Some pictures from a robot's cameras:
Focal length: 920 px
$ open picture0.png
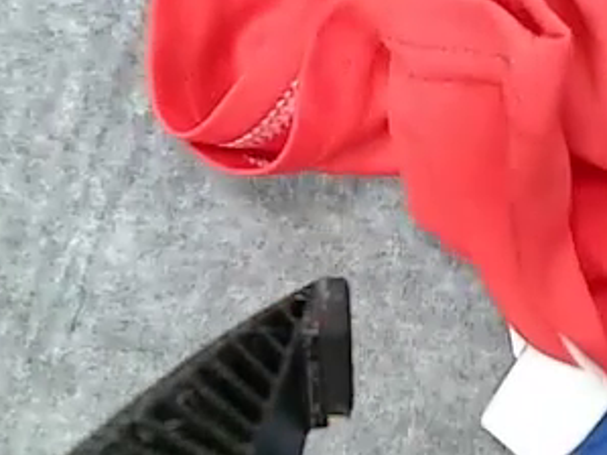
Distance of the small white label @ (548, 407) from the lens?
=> 23.9cm or so.
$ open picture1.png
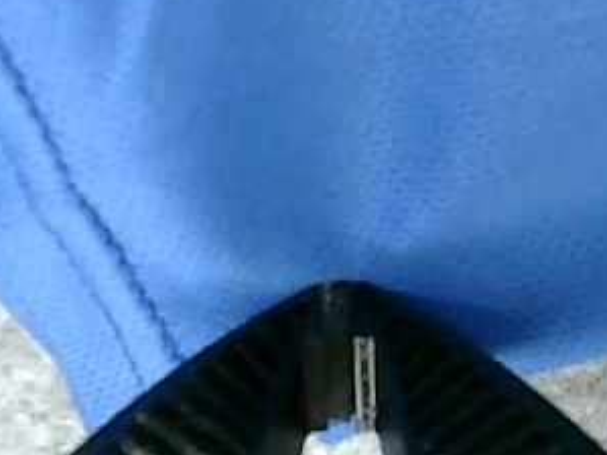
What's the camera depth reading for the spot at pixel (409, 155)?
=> Close to 10.9cm.
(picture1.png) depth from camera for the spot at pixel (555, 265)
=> The depth is 11.6cm.
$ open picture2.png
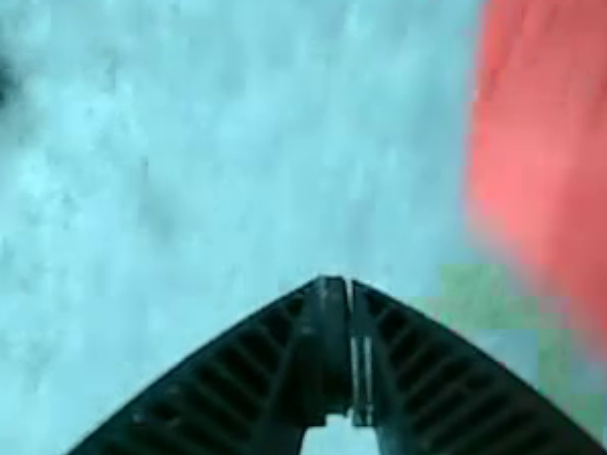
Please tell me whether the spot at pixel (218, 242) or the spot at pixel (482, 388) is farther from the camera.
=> The spot at pixel (218, 242) is further.
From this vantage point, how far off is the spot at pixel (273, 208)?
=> The camera is 18.1cm from the spot at pixel (273, 208).
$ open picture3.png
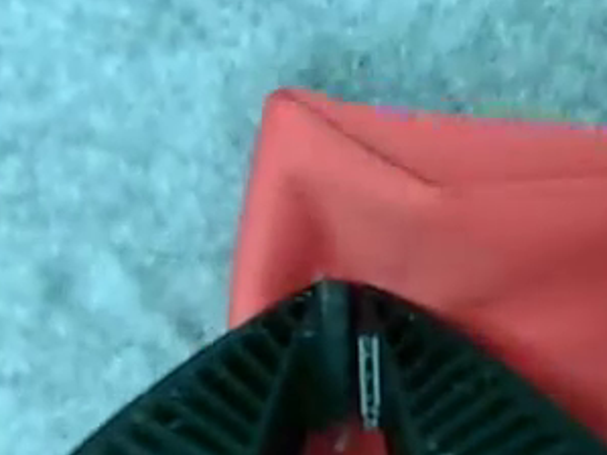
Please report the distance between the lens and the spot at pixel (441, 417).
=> Depth: 10.1cm.
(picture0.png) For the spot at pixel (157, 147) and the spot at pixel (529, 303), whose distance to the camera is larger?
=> Probably the spot at pixel (157, 147).
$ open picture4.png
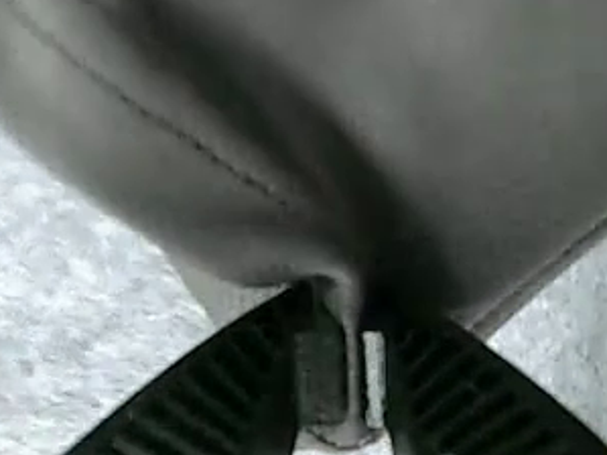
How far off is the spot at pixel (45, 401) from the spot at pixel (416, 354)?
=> About 12.1cm apart.
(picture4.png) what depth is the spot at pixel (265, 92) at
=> The depth is 15.8cm.
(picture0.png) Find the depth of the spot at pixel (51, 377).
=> Estimated at 24.8cm.
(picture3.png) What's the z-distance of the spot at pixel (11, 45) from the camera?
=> Looks like 11.4cm.
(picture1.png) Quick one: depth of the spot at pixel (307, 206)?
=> It's roughly 11.5cm from the lens.
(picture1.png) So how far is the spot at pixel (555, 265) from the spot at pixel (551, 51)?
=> About 3.0cm apart.
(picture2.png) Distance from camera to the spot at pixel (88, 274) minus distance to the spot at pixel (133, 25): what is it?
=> It's 2.9cm farther away.
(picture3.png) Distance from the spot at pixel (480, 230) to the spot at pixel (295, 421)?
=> Best guess: 3.3cm.
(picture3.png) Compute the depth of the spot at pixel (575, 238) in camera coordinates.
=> Estimated at 11.7cm.
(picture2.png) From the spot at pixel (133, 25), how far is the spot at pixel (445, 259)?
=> They're about 7.5cm apart.
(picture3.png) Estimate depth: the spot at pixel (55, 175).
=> Its depth is about 11.8cm.
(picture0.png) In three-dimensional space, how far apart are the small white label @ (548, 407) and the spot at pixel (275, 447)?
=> Just about 15.0cm.
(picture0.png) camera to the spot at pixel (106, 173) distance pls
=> Depth: 23.3cm.
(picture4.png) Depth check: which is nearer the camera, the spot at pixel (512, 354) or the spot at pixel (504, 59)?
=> The spot at pixel (504, 59) is in front.
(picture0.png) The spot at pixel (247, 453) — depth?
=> 9.7cm from the camera.
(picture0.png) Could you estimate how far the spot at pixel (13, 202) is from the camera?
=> 23.6cm, roughly.
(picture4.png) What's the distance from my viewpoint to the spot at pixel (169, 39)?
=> Somewhere near 15.1cm.
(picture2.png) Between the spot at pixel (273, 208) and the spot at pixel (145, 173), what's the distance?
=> It's about 2.5cm.
